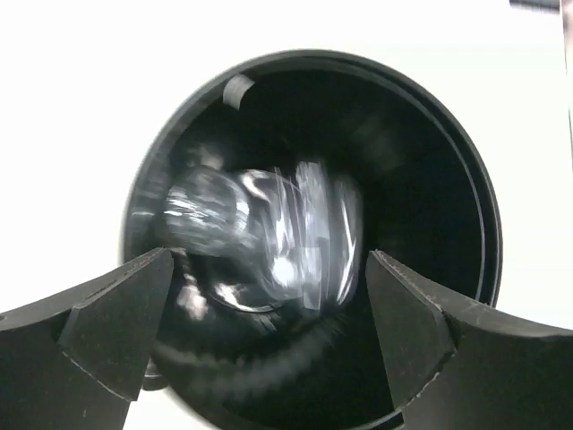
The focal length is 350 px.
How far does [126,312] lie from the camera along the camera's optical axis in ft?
0.356

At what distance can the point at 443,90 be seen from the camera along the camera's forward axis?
0.549m

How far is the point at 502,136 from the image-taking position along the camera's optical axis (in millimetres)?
570

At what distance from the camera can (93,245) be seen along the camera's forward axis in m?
0.419

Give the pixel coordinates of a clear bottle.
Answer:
(269,233)

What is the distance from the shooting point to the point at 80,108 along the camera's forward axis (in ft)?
1.390

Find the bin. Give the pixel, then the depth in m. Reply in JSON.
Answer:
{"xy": [448, 161], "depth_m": 0.244}

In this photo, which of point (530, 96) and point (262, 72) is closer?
point (262, 72)

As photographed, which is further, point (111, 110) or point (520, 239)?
point (520, 239)

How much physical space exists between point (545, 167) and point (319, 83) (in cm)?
55.8

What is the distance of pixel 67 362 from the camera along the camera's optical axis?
0.080m

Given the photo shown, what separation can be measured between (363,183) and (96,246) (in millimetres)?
320

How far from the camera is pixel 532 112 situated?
589mm

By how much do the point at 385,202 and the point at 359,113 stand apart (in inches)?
3.47

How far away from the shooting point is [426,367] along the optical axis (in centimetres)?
8.6

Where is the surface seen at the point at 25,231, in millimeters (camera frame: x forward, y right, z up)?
(402, -294, -15)

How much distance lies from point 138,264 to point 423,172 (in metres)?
0.221

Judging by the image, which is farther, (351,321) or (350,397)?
(351,321)

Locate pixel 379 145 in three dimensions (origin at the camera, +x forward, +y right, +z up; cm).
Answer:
(27.9, 7.9, 5.8)
